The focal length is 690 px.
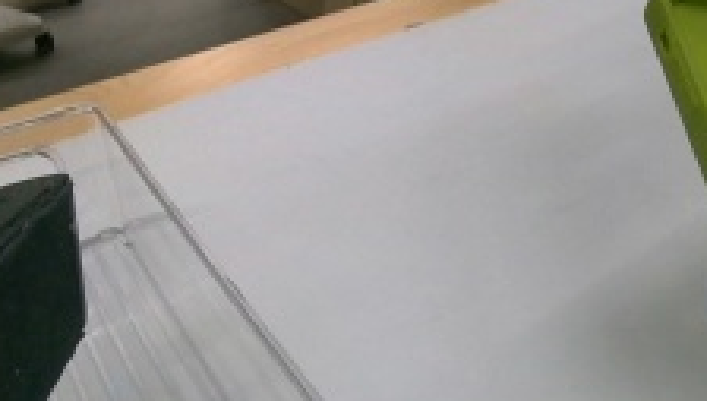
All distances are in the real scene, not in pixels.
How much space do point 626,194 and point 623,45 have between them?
184mm

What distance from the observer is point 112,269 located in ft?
1.047

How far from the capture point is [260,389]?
0.891 ft

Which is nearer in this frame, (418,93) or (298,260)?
(298,260)

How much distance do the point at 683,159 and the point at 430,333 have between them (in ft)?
0.661

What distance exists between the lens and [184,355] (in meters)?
0.283

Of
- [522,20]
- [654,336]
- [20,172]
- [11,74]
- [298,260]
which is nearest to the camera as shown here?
[654,336]

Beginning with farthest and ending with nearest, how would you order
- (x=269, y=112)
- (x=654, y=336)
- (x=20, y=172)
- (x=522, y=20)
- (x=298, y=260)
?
(x=522, y=20)
(x=269, y=112)
(x=20, y=172)
(x=298, y=260)
(x=654, y=336)

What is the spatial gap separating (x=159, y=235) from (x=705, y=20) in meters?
0.244

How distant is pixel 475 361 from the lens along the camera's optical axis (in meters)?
0.284

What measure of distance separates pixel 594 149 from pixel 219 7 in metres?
1.828

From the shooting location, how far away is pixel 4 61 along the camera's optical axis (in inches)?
69.33

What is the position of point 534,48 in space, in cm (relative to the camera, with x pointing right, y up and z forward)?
(13.3, 11.2, 50.2)

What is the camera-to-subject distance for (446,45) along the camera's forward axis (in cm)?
50.8

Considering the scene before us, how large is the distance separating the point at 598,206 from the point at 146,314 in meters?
0.232

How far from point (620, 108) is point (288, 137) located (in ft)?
0.692

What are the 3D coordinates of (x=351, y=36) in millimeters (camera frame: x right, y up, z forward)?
(-2, 138, 568)

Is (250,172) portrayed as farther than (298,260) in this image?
Yes

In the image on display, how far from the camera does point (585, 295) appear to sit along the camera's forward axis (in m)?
0.314

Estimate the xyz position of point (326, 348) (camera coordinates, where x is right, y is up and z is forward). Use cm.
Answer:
(-1.1, -6.1, 28.8)

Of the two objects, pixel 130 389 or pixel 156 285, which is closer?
pixel 130 389

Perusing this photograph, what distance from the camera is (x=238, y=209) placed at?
14.04 inches

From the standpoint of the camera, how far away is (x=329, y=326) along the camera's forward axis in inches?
11.71
